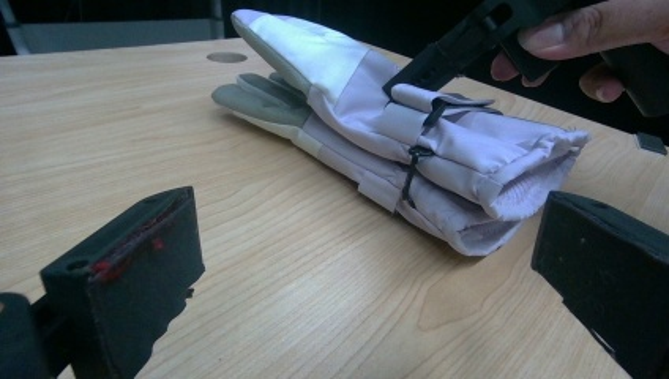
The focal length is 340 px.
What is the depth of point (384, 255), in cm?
18.2
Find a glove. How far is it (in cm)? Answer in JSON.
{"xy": [497, 158], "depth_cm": 15.5}
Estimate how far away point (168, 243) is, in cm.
7.2
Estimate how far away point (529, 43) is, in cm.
16.0
